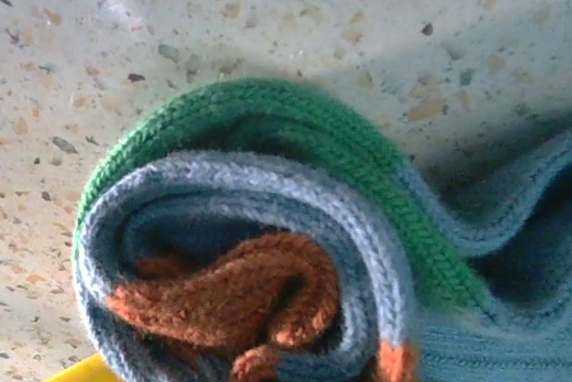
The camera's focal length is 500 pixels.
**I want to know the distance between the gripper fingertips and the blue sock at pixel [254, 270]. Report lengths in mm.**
33

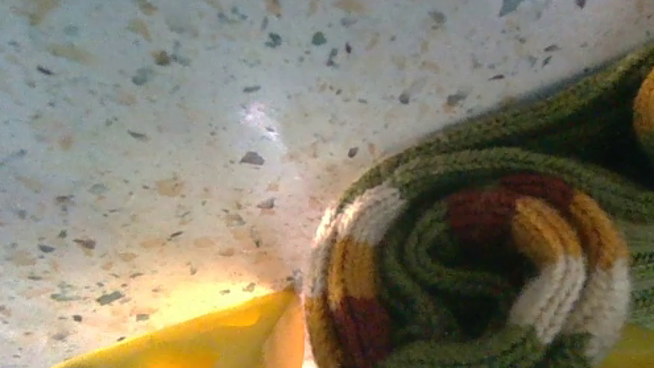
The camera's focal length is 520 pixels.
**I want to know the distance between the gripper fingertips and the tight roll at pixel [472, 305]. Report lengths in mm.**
23

